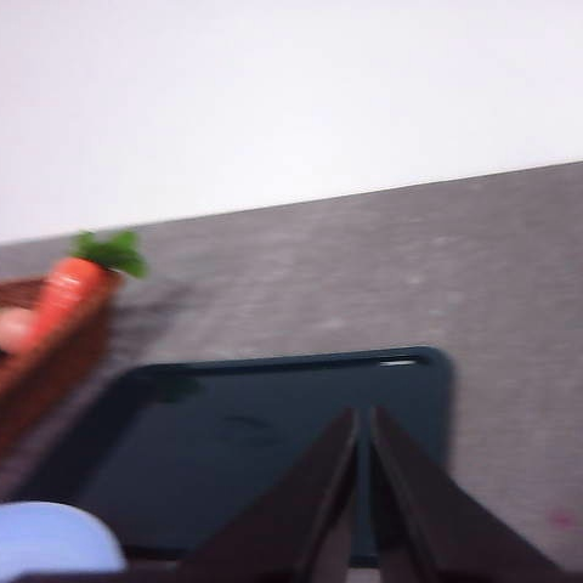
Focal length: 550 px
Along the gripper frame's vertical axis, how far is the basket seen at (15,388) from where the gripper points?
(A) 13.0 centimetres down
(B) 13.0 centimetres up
A
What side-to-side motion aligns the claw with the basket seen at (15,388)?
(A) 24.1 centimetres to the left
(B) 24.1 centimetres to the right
A
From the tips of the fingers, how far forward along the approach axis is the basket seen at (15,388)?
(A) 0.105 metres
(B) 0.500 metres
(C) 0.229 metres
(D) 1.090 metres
C
